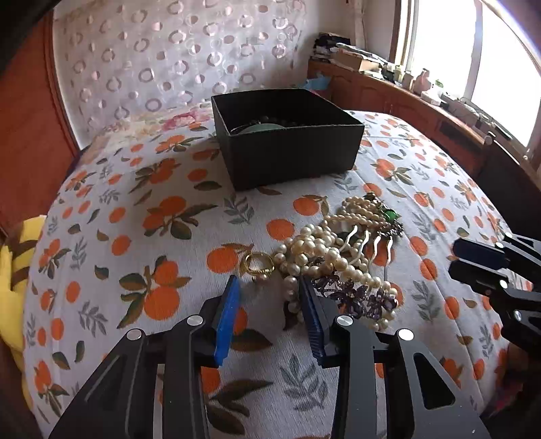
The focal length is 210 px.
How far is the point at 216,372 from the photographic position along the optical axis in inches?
3.71

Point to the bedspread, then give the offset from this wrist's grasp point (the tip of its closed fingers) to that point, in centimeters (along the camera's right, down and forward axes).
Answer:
[135,189], offset (-14.4, -7.8, 5.4)

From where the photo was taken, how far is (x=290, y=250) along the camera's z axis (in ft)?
0.448

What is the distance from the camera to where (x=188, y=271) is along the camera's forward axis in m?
0.133

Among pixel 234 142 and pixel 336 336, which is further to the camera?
pixel 234 142

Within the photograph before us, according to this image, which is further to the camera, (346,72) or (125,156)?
(346,72)

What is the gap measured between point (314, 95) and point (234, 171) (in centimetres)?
15.8

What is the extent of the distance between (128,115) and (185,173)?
2009 mm

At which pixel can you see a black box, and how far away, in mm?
(290,158), 168 mm

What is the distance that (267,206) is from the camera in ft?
0.562

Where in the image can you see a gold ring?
[258, 265]

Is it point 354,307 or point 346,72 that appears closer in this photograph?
point 354,307

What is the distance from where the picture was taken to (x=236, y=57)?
140.9 centimetres

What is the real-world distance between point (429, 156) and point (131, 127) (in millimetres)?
1301

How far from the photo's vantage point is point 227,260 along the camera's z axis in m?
0.140

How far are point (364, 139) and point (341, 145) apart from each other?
0.126m

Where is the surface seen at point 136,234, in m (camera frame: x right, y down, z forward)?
(-0.114, 0.004, 0.150)

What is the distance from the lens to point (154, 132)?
84.4 cm

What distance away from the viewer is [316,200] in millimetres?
178

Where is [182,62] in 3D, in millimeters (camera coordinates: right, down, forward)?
(-772, -1474, 1257)
